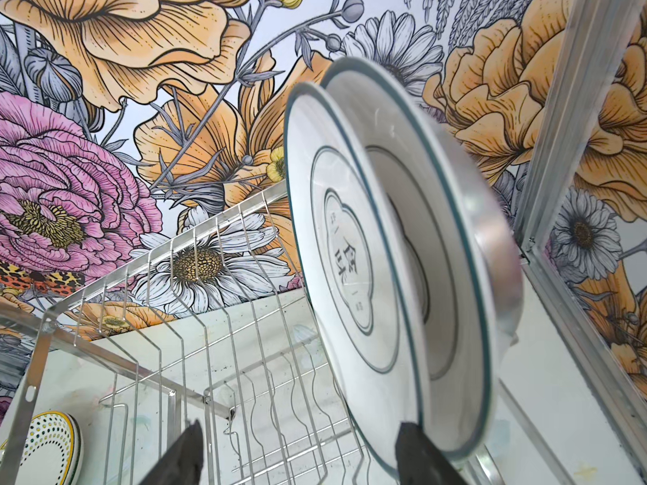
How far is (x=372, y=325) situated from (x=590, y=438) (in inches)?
15.40

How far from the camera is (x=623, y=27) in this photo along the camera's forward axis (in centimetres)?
33.0

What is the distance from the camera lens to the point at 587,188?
0.433m

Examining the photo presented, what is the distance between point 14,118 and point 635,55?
0.656 m

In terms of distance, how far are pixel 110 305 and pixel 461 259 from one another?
70.5 cm

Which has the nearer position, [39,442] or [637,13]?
[637,13]

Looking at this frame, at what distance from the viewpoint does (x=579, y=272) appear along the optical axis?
1.599 feet

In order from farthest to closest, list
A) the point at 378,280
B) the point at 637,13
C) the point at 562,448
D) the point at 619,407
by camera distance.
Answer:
the point at 619,407, the point at 562,448, the point at 637,13, the point at 378,280

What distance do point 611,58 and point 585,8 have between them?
5.4 centimetres

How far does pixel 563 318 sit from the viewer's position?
19.59 inches

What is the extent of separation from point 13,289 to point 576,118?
0.919 meters

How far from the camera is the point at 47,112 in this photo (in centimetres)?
34.1

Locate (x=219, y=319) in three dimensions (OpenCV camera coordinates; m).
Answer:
(-0.219, 0.152, 0.621)

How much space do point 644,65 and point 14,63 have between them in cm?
61.8

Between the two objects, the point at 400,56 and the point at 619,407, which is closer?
the point at 400,56

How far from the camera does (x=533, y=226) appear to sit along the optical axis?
535mm

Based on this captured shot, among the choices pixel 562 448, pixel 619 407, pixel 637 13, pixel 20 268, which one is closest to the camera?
pixel 637 13

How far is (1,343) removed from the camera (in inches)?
25.88

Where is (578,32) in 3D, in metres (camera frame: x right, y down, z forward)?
(0.260, -0.200, 0.354)

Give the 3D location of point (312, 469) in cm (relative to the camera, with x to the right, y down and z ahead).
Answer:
(-1.7, 30.2, 41.6)

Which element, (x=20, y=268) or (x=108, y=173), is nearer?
(x=108, y=173)

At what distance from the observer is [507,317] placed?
11.0 cm

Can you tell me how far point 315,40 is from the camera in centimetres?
33.3
